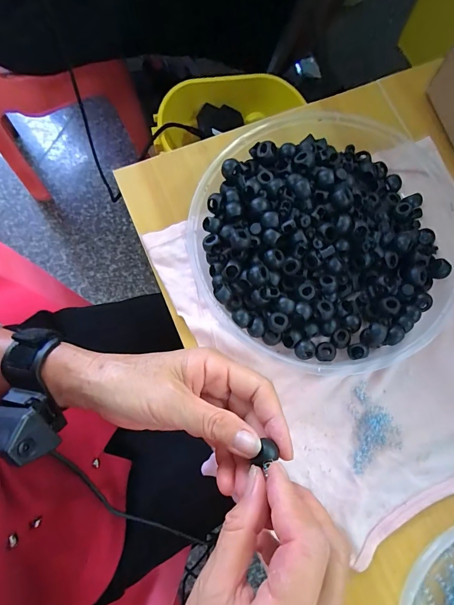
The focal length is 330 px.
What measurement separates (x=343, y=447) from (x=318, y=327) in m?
0.104

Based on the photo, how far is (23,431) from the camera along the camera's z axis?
209 mm

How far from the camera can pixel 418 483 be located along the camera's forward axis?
0.840 feet

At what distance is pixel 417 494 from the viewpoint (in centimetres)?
25.3

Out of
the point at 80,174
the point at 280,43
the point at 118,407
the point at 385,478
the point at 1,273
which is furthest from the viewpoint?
the point at 80,174

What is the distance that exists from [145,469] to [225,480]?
0.230m

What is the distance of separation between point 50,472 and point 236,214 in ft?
0.946

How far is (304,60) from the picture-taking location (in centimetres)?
105.4

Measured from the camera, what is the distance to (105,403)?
0.212 metres

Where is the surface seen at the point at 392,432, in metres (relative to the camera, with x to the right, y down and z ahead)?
(0.142, 0.113, 0.266)

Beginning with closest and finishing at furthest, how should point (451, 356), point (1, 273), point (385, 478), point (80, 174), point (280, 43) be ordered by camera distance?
point (385, 478), point (451, 356), point (1, 273), point (280, 43), point (80, 174)

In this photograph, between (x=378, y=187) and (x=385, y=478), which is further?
(x=378, y=187)

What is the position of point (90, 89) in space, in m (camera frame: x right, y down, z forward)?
(-0.258, -0.399, 0.701)

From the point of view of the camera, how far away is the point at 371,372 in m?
0.280

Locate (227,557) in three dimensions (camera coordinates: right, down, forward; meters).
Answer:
(0.001, 0.123, 0.146)

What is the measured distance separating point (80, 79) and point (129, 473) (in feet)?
2.274

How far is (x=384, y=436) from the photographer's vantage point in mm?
265

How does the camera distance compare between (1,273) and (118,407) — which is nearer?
(118,407)

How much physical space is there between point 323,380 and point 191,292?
142mm

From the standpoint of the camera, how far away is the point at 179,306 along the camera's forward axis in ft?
1.007

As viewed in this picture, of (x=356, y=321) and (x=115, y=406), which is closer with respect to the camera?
(x=115, y=406)

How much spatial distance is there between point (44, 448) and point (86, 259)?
748 millimetres

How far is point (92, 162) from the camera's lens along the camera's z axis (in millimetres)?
972
